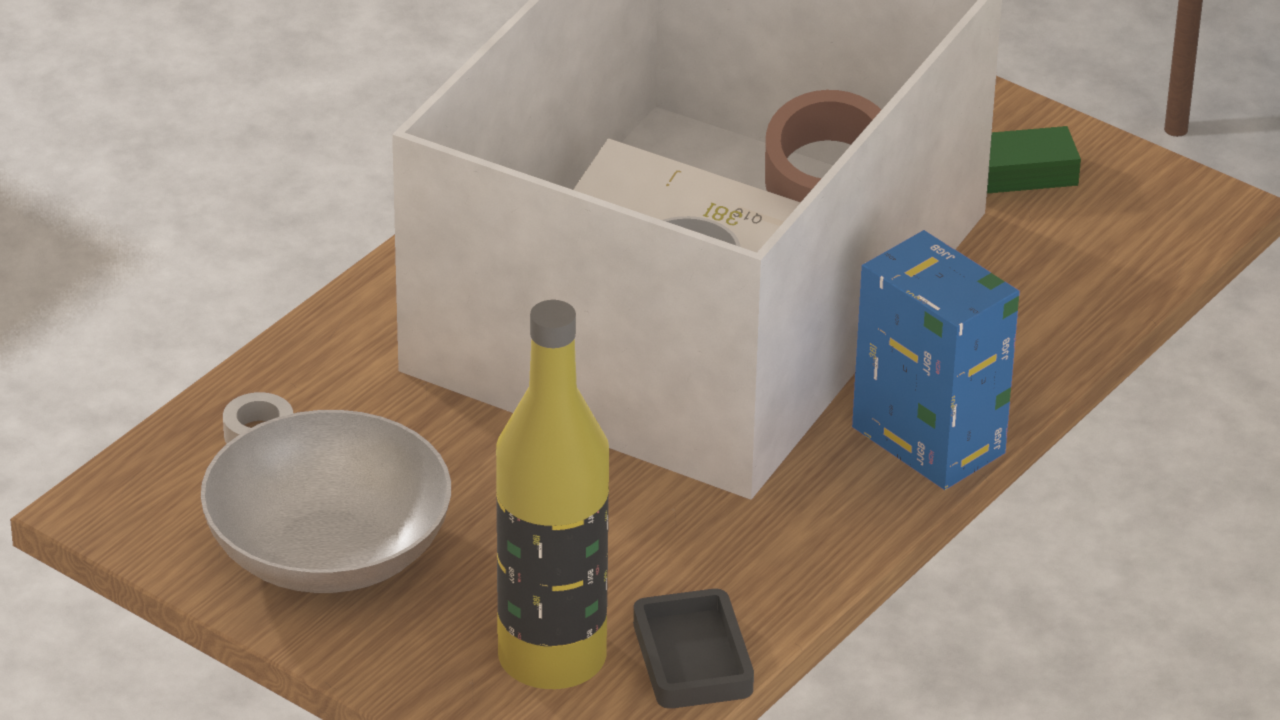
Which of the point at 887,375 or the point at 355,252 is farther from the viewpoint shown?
the point at 355,252

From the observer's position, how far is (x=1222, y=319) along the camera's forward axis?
15.843ft

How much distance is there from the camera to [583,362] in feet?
10.392

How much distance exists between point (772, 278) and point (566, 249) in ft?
0.518

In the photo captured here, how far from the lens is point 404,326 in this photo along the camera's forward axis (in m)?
3.240

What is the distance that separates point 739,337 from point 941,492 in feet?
0.690

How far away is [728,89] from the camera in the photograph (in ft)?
11.443

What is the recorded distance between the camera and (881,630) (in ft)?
14.508

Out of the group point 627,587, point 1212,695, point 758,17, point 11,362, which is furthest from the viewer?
point 11,362

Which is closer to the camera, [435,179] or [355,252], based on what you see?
[435,179]

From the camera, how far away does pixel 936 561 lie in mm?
4506

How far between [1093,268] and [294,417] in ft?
2.162

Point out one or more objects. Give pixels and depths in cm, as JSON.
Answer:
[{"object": "bowl", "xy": [326, 499], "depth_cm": 314.6}, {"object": "tray", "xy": [693, 648], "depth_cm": 303.2}]

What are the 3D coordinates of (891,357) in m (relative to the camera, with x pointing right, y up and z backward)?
(0.183, 0.002, -3.151)

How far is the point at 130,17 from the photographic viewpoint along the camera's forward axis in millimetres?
5259

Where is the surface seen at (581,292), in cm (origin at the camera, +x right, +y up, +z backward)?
(-4.2, 4.9, -312.8)

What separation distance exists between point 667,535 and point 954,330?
10.08 inches

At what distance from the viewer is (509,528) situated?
292.7 centimetres
